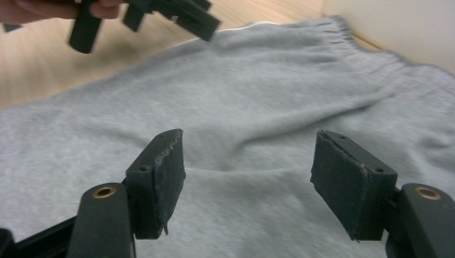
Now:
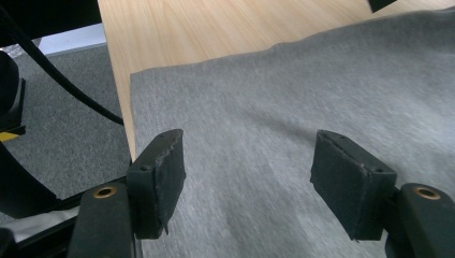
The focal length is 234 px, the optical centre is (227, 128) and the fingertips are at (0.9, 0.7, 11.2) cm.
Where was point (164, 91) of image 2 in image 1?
[19, 122]
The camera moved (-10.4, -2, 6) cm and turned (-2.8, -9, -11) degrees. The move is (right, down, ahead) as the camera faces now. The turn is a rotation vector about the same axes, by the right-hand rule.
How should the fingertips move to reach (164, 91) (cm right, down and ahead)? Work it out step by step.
Same point in image 1: (19, 122)
Lens distortion: small
With the camera's turn undone = (19, 122) rotated by (2.8, 9, 11) degrees = (81, 80)
Disparity in x = 81 - 164 = -83 px
Pixels from centre = 81 - 227 = -146 px
Depth = (focal length * move right - pixels from centre * move ahead) / disparity = (234 * (-10.4) - (-146) * 6) / (-83) = (-2433.6 - (-876)) / (-83) = -1557.6 / (-83) = 18.8 cm
Right of the camera = (x - centre x) * depth / focal length = (164 - 227) * 18.8 / 234 = -5.1 cm
Down from the camera = (y - centre y) * depth / focal length = (91 - 128) * 18.8 / 234 = -3.0 cm
Offset = (right, down, depth) - fingertips = (-5.1, -3.0, 18.8) - (0.9, 0.7, 11.2) = (-6.0, -3.7, 7.6) cm
If I closed now, would that point be between the fingertips? no
